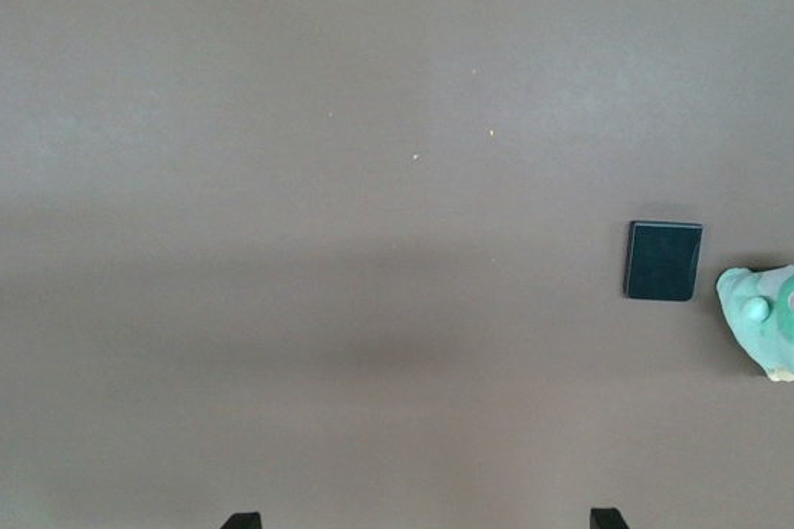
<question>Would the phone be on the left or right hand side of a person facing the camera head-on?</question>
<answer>Left.</answer>
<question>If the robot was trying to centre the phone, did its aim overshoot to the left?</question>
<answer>Yes.</answer>
